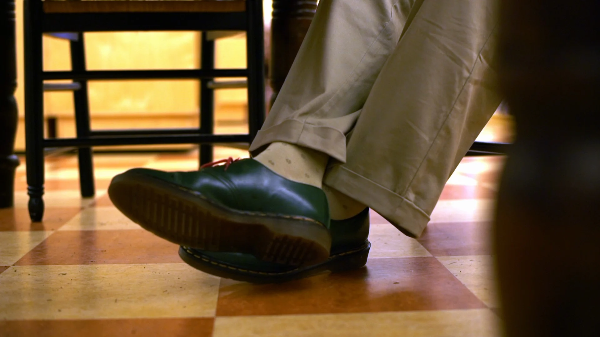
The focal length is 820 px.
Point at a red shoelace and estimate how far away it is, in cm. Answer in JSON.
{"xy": [221, 161], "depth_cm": 104.3}
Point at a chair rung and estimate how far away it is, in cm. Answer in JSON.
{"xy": [146, 140], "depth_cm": 159.6}
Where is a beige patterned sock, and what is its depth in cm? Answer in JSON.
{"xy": [295, 162], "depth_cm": 103.5}
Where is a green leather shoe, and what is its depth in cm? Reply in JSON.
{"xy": [230, 210], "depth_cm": 94.7}
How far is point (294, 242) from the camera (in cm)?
97.6
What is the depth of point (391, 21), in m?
1.112
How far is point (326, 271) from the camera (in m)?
1.136
